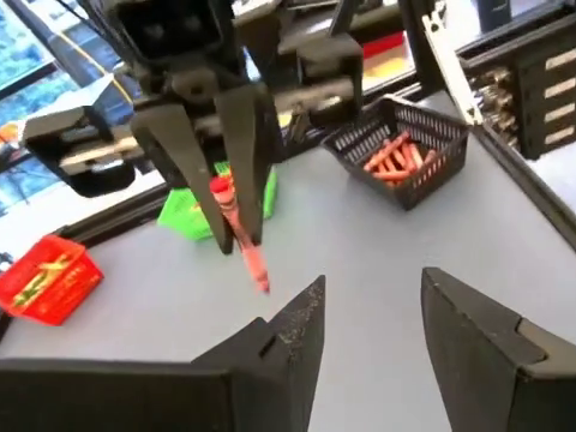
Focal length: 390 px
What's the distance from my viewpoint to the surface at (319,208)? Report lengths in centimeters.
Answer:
48.6 centimeters
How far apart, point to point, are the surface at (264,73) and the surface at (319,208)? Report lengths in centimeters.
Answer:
52.5 centimeters
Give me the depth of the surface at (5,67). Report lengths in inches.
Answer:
117.2 inches
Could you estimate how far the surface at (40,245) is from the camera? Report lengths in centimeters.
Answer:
66.4 centimeters
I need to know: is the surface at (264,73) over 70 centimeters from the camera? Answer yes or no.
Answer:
yes
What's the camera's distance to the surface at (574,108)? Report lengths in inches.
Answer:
21.6 inches
